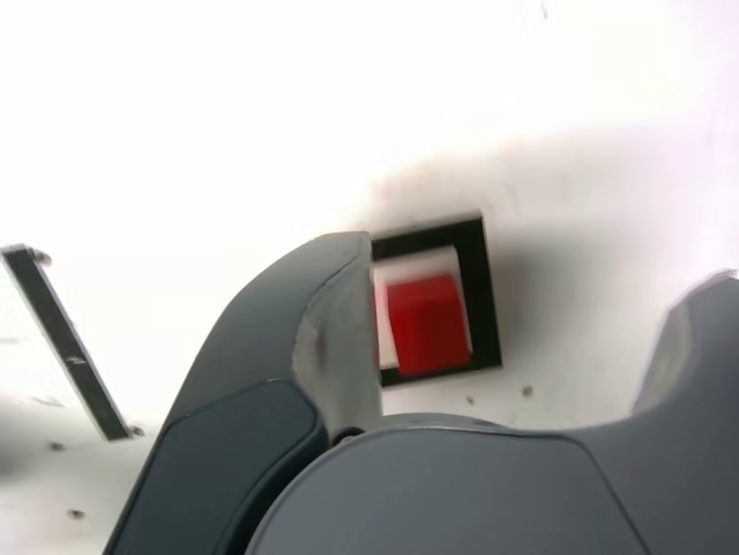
Range to the spot at (232, 244)? In metres, please.
approximately 0.267 meters
What's the depth to the red cube at (426, 324)? In metres, please.
approximately 0.251 meters
Check whether the distance from the camera to the spot at (23, 124) exceeds 0.1 meters. Reply YES or NO.
YES
What depth would a depth sensor at the camera report for the spot at (236, 140)? In metres, please.
approximately 0.245 meters
